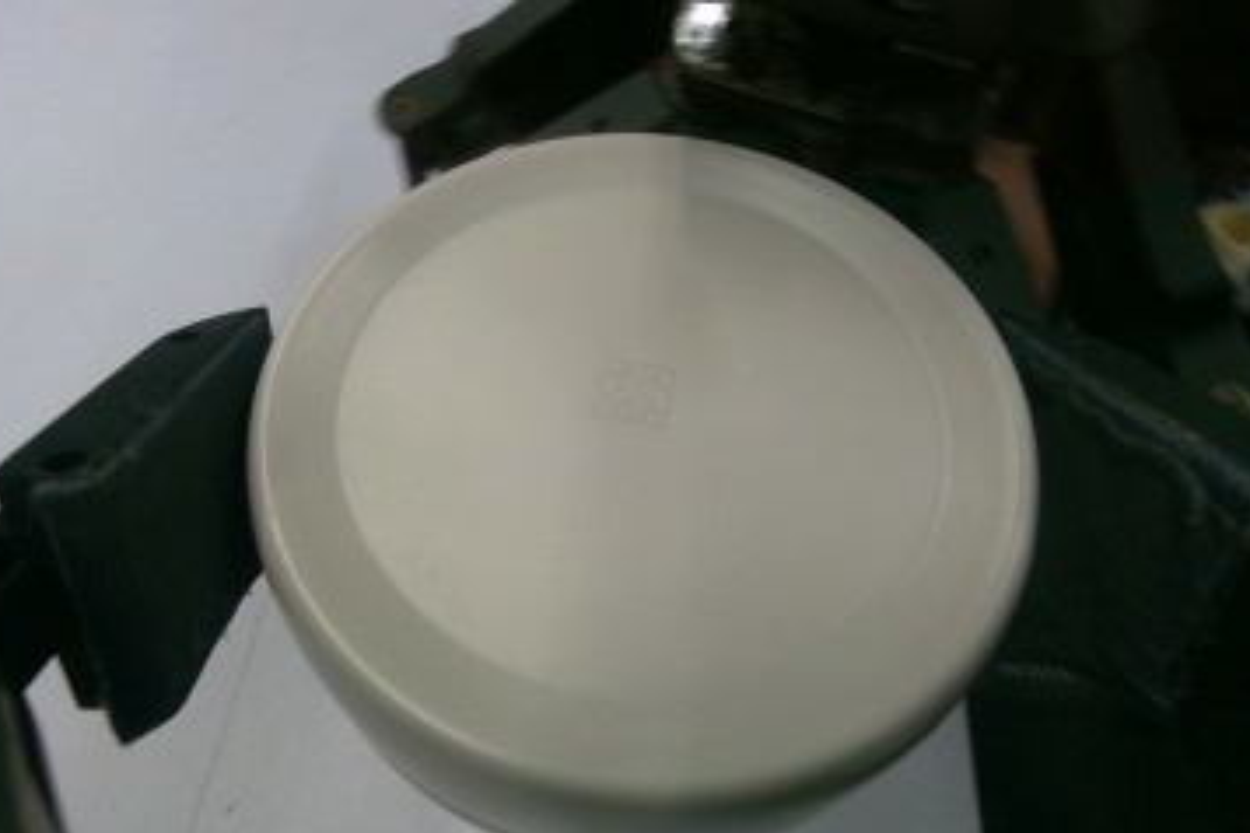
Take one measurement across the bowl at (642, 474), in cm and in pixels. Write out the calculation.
True size ≈ 7.9 cm
Edge pixels: (250, 486), (1034, 486)
Size in the image = 1034 - 250 = 784 px
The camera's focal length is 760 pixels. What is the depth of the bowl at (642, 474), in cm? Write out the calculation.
Distance from the camera = focal length × true size / size in the image = 760 × 7.9 / 784 = 7.7 cm
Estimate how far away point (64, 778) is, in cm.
20.0
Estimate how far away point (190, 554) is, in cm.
7.6
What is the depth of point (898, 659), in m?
0.068
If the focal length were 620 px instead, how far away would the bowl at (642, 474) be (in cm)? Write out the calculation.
Distance from the camera = focal length × true size / size in the image = 620 × 7.9 / 784 = 6.2 cm
